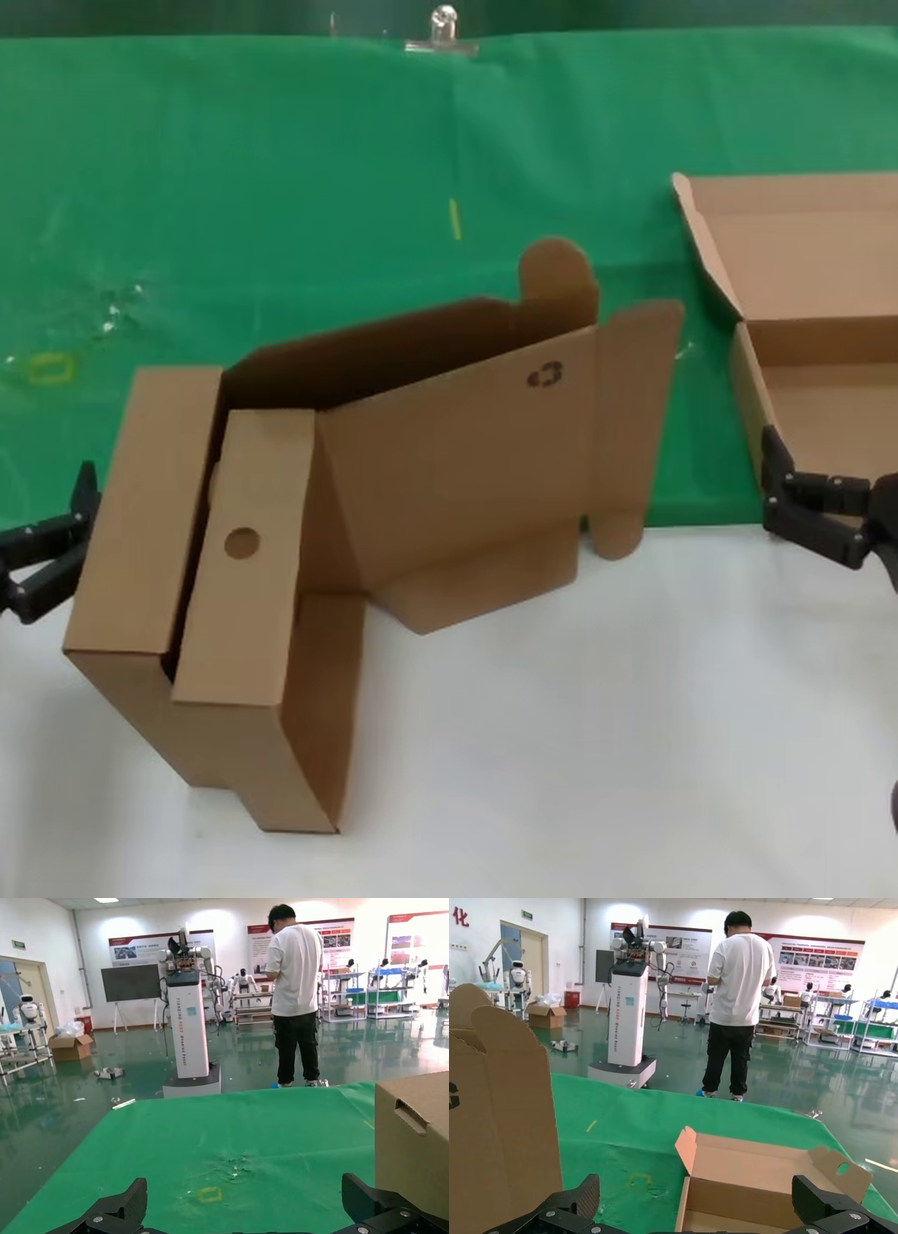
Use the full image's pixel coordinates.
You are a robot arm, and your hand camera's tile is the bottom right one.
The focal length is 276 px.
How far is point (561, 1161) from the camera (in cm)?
46.8
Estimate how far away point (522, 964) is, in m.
5.362
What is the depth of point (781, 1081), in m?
3.414
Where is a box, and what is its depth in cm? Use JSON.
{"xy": [765, 1179], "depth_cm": 47.6}
